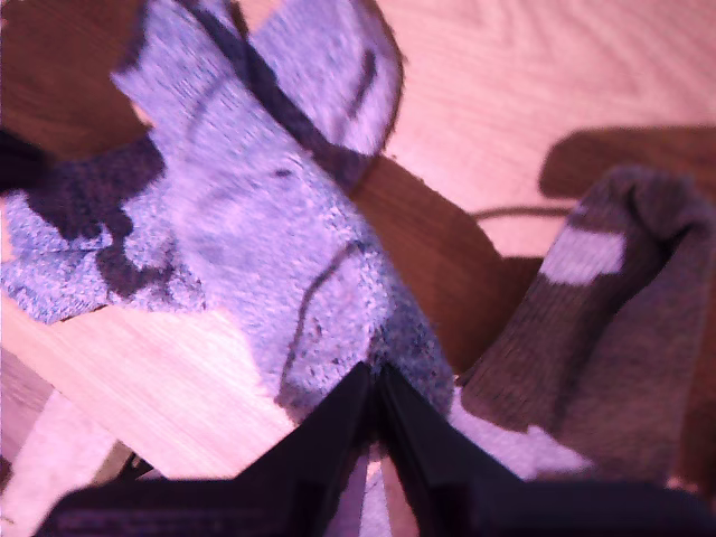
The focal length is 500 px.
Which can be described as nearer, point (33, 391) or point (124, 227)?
point (124, 227)

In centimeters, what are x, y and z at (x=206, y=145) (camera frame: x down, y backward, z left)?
(-5.6, -22.7, 7.1)

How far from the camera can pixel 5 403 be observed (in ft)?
3.923

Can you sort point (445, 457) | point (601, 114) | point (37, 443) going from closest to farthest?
point (445, 457) → point (601, 114) → point (37, 443)

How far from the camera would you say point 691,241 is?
6.48 inches

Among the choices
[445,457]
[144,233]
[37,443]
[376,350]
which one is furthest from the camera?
[37,443]

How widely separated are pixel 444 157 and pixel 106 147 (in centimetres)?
17.3

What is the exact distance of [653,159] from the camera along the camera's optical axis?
217 mm

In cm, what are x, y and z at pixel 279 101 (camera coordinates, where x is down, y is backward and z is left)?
(-8.0, -23.9, 4.1)

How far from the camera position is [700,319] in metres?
0.160

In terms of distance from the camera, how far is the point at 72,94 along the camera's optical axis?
0.265 meters

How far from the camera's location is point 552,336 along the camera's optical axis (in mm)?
193

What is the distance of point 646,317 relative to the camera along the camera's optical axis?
0.171m

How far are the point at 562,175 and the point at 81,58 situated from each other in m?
0.247

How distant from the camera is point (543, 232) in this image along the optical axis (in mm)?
227

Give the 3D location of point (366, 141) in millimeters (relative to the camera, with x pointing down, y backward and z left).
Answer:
(-60, -234, 0)

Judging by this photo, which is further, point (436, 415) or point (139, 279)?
point (139, 279)

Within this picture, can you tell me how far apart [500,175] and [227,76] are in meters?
0.130

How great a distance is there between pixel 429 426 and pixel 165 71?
0.209 m

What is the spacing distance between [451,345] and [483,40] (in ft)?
0.454

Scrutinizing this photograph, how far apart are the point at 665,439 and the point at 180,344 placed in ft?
0.716

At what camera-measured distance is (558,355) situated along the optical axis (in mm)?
193

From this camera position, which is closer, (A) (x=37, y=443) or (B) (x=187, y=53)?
(B) (x=187, y=53)
